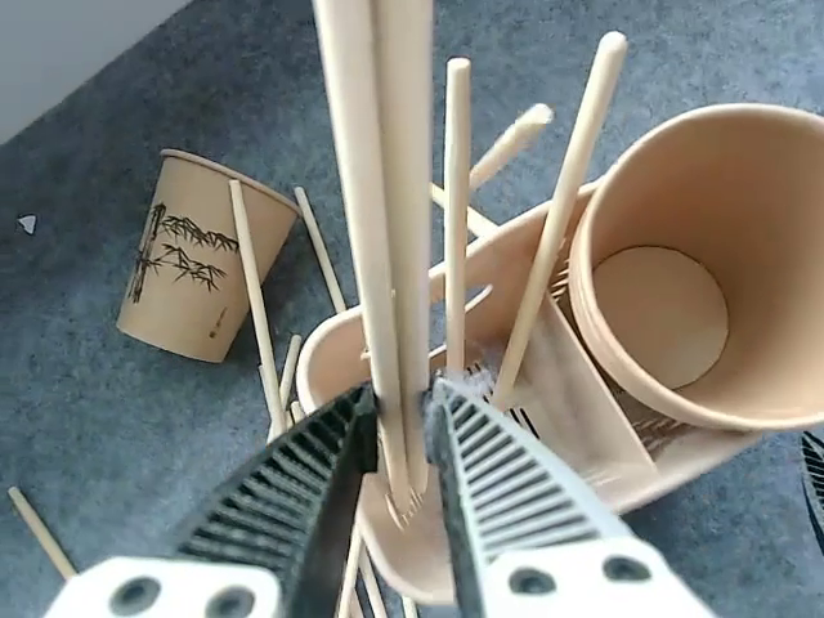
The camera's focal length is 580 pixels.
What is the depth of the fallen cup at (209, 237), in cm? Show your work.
True size ≈ 9.0 cm
Edge pixels: (168, 352), (234, 171)
Size in the image = √((234 - 168)² + (352 - 171)²) = 193 px
Depth = focal length · true size / size in the image = 580 · 9.0 / 193 = 27.0 cm
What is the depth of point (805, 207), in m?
0.15
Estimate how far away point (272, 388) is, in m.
0.31
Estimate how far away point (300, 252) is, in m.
0.33
